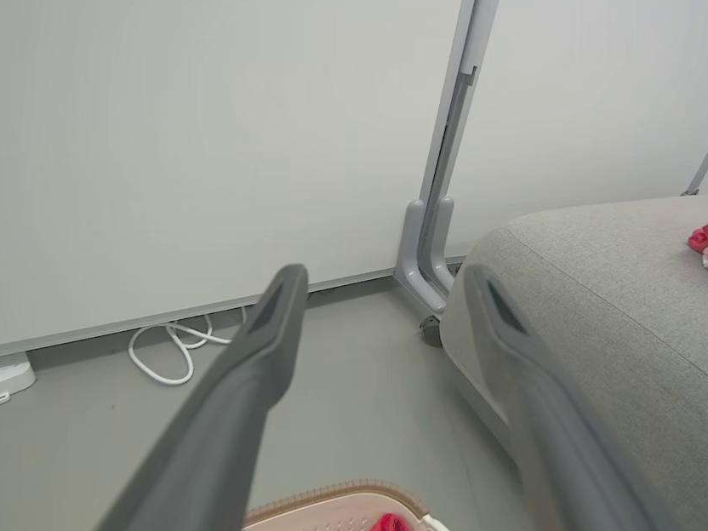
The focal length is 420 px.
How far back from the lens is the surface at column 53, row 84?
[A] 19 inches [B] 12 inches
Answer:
[A] 19 inches
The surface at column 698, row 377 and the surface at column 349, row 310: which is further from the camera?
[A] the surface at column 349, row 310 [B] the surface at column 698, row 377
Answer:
[A] the surface at column 349, row 310
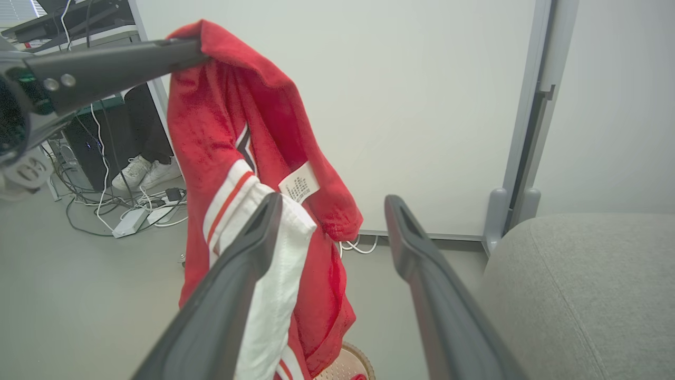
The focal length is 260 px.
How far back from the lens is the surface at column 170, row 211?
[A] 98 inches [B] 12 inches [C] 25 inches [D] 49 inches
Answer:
[D] 49 inches
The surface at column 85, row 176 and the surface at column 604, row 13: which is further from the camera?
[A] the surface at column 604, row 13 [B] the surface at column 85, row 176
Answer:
[B] the surface at column 85, row 176
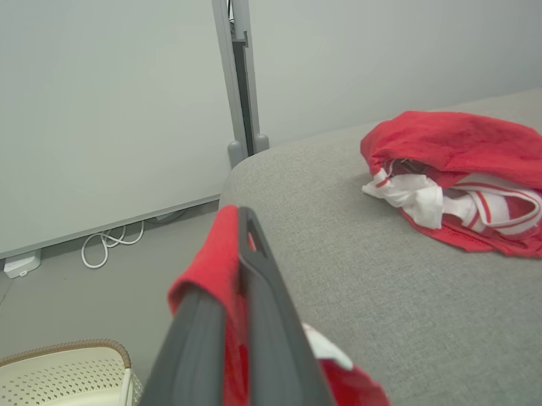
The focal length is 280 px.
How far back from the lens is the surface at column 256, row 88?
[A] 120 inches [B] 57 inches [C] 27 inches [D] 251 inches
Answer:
[C] 27 inches
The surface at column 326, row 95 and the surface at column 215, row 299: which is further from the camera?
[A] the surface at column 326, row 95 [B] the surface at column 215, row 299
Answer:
[A] the surface at column 326, row 95
